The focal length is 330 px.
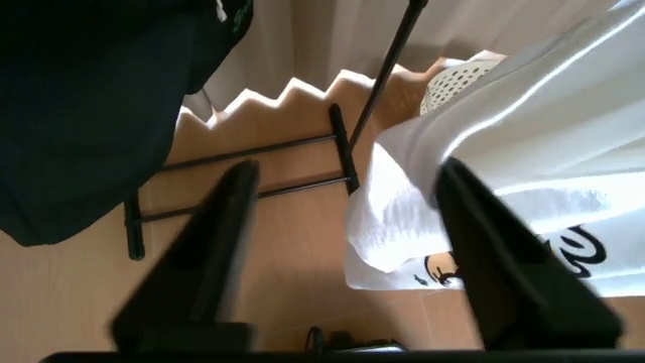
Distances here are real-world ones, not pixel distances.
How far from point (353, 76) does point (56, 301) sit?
49.15 inches

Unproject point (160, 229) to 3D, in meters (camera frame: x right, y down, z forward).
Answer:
(-0.532, 0.159, 1.097)

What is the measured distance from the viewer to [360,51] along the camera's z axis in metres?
1.116

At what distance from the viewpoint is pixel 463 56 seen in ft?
4.031

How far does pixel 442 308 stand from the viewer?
1.067 m

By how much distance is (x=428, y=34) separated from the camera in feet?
3.495

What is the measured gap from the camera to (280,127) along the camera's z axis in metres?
1.214

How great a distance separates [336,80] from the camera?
125.3 cm

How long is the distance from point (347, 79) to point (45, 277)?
122.6 cm

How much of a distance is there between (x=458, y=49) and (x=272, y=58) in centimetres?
67.3

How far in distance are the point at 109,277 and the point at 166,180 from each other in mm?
355

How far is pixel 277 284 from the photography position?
1.053 m

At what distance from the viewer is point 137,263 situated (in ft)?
3.473

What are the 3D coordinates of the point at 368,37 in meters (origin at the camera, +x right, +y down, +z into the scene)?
(0.161, -0.467, 1.052)

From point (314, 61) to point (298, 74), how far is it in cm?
8.7

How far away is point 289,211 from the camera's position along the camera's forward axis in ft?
3.680

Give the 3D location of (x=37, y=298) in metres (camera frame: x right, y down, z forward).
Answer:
(-0.869, 0.363, 1.003)

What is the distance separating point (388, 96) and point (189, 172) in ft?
2.621
